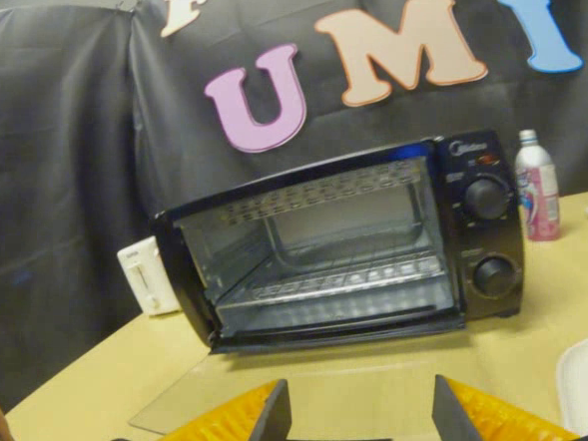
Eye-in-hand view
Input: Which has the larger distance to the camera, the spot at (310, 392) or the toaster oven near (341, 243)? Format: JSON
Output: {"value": "toaster oven near (341, 243)"}
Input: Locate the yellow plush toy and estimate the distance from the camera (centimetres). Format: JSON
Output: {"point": null, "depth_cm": null}
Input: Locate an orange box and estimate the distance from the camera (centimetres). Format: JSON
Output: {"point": null, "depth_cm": null}
